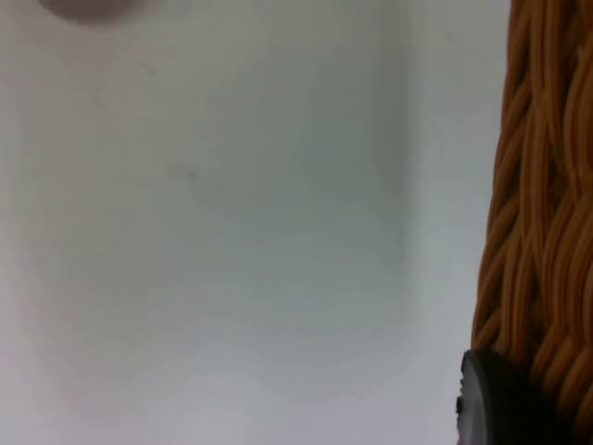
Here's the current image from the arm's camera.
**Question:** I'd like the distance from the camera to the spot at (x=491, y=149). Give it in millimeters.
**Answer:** Approximately 393 millimeters.

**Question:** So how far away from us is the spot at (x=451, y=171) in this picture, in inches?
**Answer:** Somewhere near 15.0 inches.

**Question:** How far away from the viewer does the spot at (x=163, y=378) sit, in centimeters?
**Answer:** Estimated at 31.0 centimeters.

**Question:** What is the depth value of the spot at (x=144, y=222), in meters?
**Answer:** Maybe 0.301 meters.

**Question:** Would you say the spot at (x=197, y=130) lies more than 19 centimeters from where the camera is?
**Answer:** Yes.

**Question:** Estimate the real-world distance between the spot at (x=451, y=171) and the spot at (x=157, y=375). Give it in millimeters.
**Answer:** ~225 millimeters

